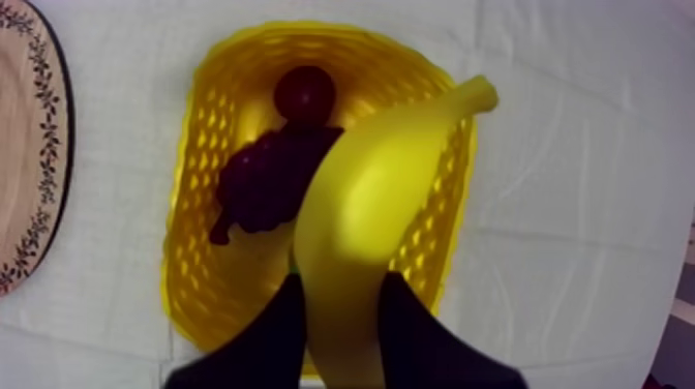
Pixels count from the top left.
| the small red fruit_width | 4.4 centimeters |
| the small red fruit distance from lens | 27.4 centimeters |
